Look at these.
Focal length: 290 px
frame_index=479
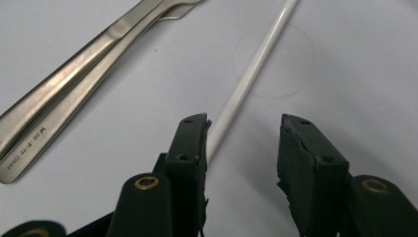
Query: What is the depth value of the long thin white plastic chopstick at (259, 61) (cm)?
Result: approx. 14.0 centimetres
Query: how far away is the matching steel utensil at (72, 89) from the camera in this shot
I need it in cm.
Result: approx. 15.3 centimetres
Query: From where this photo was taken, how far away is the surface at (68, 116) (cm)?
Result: approx. 15.2 centimetres
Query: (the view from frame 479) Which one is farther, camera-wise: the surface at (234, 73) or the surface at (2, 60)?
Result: the surface at (2, 60)
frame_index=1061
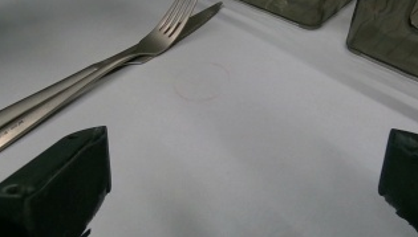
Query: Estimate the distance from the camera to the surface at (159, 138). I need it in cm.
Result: approx. 17.3 centimetres
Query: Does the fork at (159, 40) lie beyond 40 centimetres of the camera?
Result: no
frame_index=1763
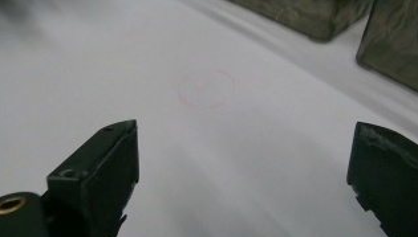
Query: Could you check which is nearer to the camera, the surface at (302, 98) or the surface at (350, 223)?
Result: the surface at (350, 223)
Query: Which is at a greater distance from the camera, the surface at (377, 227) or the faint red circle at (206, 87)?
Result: the faint red circle at (206, 87)
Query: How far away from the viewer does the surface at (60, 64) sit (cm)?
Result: approx. 23.5 centimetres
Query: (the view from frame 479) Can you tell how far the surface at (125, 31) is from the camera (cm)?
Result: approx. 15.2 centimetres
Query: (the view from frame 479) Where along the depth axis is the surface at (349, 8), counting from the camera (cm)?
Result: approx. 13.5 centimetres
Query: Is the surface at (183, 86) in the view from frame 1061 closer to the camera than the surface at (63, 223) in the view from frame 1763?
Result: no
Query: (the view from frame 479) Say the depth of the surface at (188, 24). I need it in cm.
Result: approx. 15.0 centimetres
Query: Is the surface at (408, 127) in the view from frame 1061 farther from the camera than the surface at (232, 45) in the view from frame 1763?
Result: no
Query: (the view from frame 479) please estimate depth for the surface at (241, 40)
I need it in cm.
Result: approx. 14.3 centimetres
